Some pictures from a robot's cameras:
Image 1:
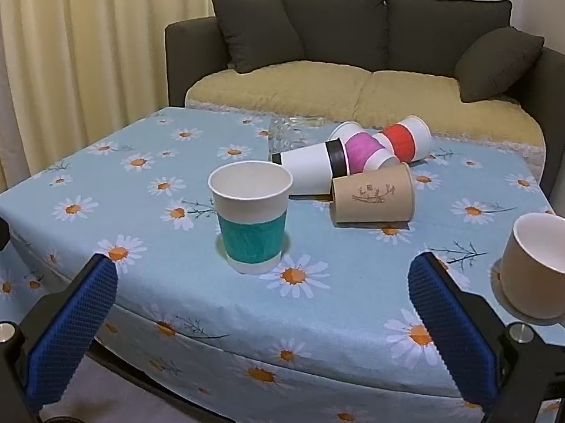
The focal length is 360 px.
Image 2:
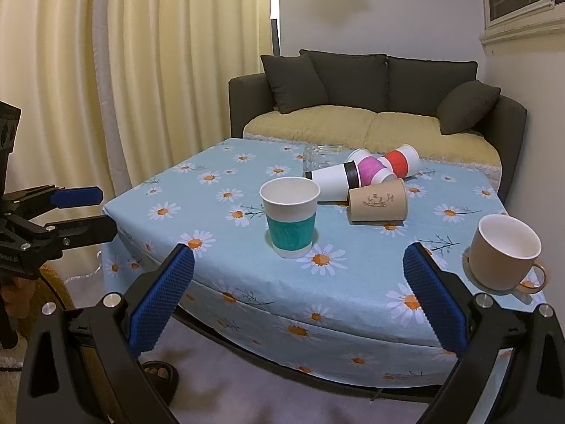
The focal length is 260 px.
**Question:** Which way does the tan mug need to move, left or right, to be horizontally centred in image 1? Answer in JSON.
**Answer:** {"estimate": "left"}

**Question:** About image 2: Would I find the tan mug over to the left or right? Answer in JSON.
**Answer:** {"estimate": "right"}

